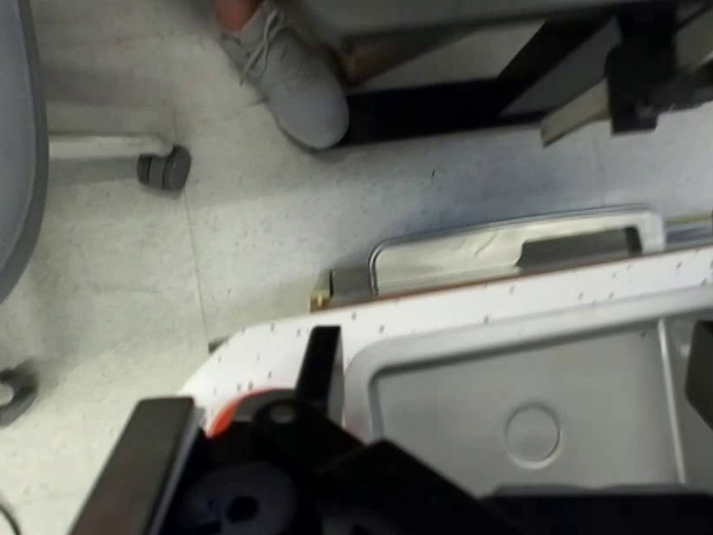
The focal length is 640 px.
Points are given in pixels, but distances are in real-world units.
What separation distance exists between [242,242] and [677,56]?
70.9 cm

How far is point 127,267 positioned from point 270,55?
349 mm

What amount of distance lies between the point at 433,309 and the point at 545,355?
0.389ft

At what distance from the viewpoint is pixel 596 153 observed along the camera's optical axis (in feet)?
2.998

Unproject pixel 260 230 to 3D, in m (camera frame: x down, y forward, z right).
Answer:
(-0.051, 0.908, -0.132)

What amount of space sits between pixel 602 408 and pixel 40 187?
1.441 feet

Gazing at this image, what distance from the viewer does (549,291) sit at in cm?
36.8

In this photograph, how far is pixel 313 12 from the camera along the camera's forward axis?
0.223 meters

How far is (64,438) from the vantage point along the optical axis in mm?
920

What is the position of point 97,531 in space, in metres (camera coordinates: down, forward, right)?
(0.033, 0.083, -0.032)

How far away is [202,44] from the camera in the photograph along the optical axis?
89.9cm

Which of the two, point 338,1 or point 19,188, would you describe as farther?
point 19,188

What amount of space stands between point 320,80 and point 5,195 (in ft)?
1.487

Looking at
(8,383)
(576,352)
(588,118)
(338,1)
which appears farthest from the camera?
(8,383)

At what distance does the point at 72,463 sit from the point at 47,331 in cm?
18.7

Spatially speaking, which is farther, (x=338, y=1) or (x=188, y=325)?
(x=188, y=325)

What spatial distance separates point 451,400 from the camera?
1.431 feet

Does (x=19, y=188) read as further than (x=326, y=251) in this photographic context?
No

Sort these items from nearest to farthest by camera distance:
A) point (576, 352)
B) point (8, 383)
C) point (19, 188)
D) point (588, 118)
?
point (588, 118)
point (576, 352)
point (19, 188)
point (8, 383)

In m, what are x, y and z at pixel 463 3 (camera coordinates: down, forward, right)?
(-0.094, 0.226, 0.038)

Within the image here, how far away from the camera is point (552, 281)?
367mm

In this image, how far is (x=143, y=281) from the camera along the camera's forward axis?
2.990ft

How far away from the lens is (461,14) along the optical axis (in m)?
0.228
